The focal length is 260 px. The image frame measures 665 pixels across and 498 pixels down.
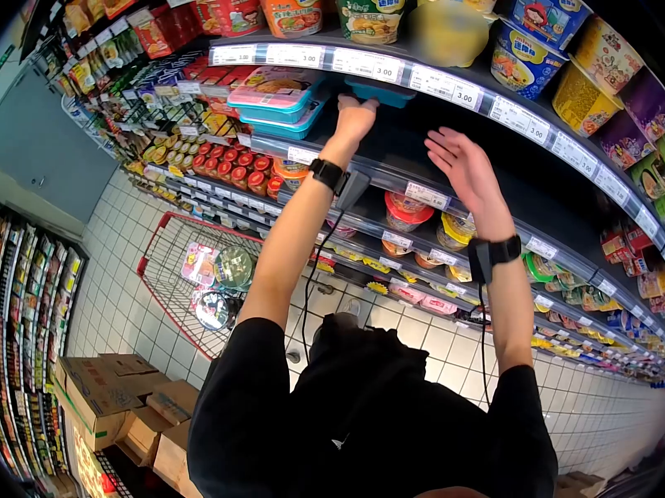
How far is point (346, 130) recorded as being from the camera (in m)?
0.380

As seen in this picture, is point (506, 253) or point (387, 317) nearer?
point (506, 253)

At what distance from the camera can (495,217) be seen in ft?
1.025

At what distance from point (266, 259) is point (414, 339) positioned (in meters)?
1.477

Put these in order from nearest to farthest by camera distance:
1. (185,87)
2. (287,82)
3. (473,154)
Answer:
(473,154)
(287,82)
(185,87)

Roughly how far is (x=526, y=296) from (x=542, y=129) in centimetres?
24.9

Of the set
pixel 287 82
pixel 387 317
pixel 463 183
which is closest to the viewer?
pixel 463 183

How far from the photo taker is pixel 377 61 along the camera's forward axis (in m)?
0.273

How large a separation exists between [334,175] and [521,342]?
411mm

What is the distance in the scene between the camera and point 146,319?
1.673m

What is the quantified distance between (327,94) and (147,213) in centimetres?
226.9

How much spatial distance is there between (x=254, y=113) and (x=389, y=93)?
0.329 meters

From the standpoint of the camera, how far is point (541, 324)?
1019 millimetres

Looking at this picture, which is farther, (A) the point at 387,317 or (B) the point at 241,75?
(A) the point at 387,317

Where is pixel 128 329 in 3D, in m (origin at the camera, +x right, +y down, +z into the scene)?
(-1.759, 0.700, 1.615)

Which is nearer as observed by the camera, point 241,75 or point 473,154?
point 473,154

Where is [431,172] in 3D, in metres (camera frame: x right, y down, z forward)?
(0.218, -0.168, 0.519)

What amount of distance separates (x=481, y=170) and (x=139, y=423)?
167.3 cm

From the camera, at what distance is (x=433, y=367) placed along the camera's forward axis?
5.096 feet

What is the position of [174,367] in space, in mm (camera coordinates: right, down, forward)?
(-1180, 884, 1505)

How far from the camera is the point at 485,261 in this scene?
31.9 centimetres

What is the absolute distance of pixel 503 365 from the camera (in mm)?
334

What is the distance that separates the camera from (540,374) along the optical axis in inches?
56.66
